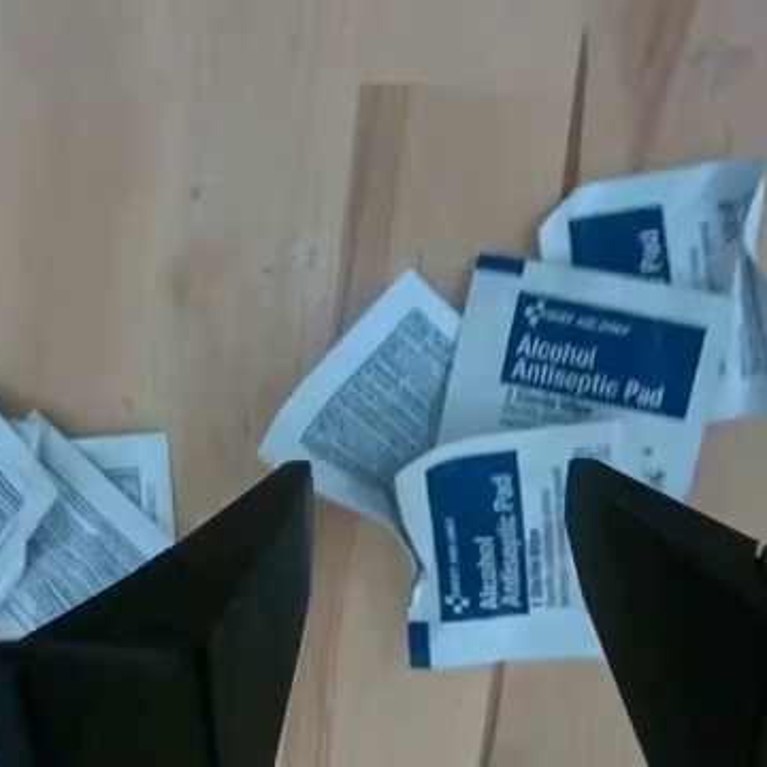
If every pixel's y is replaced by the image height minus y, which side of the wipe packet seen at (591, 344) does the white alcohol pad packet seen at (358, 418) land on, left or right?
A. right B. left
B. left
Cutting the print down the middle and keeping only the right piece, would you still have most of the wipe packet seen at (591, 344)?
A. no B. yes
B. yes
